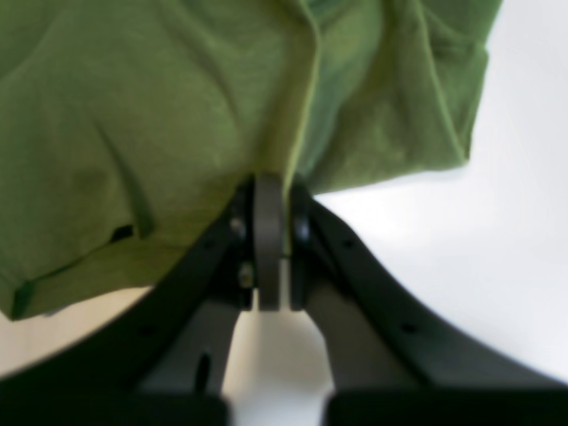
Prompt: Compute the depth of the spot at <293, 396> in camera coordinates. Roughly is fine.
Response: The spot at <293, 396> sits about 0.14 m away.

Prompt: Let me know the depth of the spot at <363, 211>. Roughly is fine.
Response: 0.14 m from the camera.

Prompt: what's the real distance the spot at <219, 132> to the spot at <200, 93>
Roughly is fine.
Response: Close to 0.02 m.

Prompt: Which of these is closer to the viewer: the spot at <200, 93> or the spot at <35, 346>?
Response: The spot at <200, 93> is closest.

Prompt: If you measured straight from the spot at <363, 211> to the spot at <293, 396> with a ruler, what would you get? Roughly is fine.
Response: That's roughly 0.09 m.

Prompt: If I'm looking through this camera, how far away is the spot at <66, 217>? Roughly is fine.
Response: That's 0.14 m.

